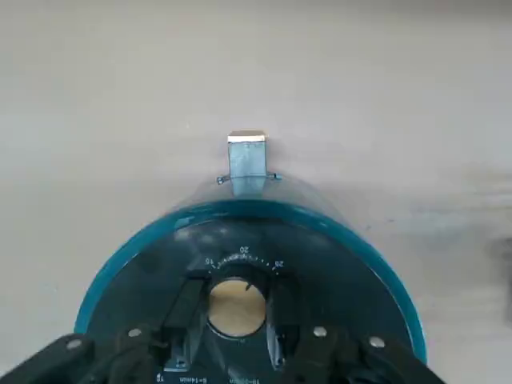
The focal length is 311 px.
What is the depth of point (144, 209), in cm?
43.7
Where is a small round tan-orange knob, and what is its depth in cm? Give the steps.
Position in the image: (238, 306)
Endpoints: (236, 278), (236, 336)
Size in the image = 336 - 278 = 58 px
Real size ≈ 3.0 cm
Distance from the camera = focal length × real size / size in the image = 311 × 3.0 / 58 = 16.1 cm
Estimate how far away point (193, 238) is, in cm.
16.9
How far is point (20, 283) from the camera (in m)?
0.456
